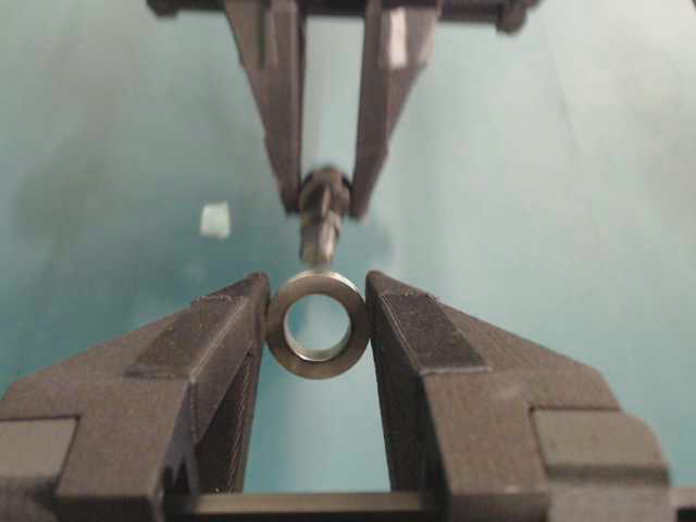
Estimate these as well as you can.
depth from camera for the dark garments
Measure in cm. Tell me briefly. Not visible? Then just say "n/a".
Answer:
n/a
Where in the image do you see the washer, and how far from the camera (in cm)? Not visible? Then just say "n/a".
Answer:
(317, 324), 27.9 centimetres
